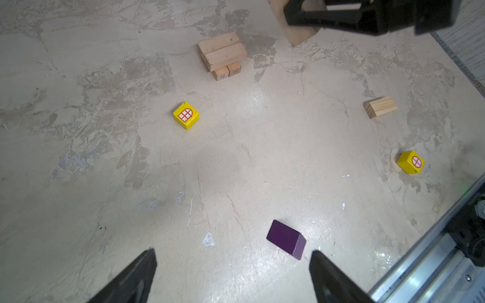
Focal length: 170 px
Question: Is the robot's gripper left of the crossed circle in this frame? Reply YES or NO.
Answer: YES

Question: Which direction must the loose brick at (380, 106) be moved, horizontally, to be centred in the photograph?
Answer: left

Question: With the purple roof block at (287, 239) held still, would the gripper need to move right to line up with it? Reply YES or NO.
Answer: YES

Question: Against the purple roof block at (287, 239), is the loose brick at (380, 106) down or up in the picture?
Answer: up

